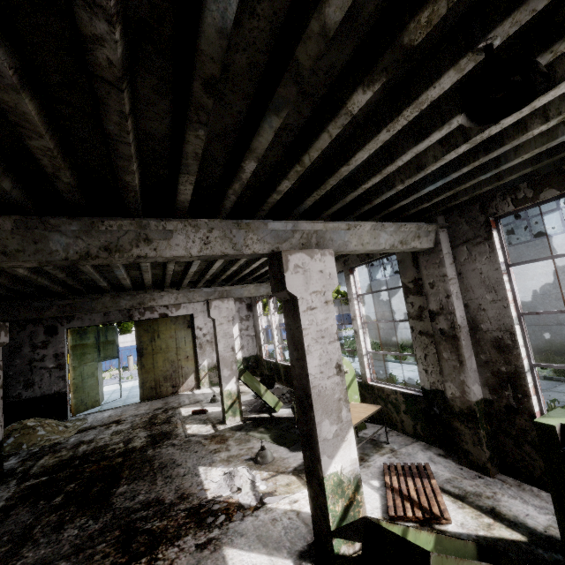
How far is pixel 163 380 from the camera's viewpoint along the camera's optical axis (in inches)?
555

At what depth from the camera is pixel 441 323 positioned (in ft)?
17.1

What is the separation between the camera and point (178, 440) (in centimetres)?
811

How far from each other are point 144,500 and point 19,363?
10618mm

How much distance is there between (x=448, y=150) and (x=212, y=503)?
6.38 metres

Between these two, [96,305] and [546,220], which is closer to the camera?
[96,305]

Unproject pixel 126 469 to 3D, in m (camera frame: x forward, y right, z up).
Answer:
(6.74, -3.72, -4.46)

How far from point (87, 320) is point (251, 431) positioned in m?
9.82

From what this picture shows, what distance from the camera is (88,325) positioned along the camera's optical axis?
13.0 meters

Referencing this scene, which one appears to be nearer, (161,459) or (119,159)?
(119,159)

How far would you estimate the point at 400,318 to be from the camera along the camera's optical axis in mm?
19172

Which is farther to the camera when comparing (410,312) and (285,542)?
(410,312)

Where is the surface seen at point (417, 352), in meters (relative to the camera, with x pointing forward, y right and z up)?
(6.05, 2.88, -1.50)

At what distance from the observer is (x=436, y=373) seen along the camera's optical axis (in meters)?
5.66

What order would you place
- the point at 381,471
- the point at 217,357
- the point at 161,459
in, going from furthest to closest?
the point at 217,357 > the point at 161,459 > the point at 381,471

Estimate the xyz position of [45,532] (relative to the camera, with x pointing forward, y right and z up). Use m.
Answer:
(4.81, -4.03, -4.26)

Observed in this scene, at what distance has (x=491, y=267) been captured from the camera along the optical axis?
15.1ft

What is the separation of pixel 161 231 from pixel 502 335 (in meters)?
5.27

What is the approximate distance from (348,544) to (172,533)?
274cm

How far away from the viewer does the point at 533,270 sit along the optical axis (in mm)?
12266

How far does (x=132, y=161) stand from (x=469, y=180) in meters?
4.04

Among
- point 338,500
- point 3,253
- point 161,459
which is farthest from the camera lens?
point 161,459

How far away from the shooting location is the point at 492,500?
414cm
